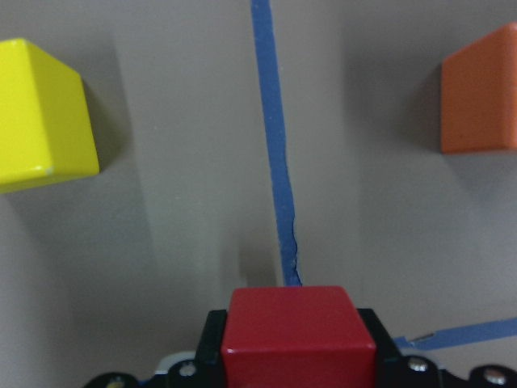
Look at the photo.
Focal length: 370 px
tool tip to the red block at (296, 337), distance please Approximately 33 mm.
